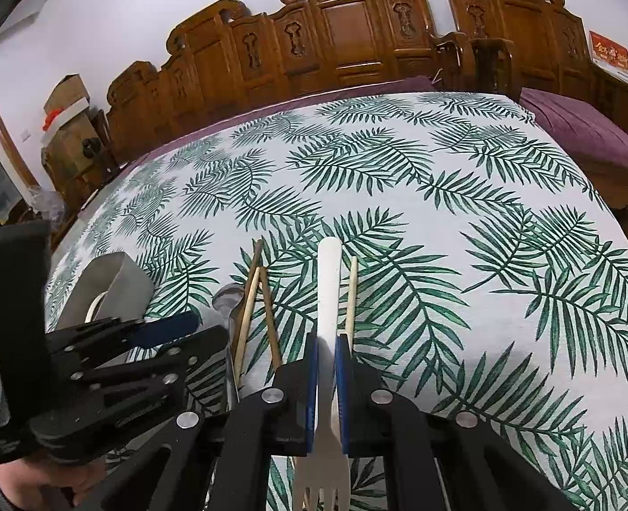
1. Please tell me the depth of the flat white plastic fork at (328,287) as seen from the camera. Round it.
The depth is 14 centimetres.
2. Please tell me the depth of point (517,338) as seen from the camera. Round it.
The depth is 13 centimetres.
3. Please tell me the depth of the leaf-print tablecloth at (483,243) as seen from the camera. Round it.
The depth is 19 centimetres.
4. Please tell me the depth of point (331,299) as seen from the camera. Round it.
The depth is 13 centimetres.
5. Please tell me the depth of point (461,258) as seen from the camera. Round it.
The depth is 19 centimetres.
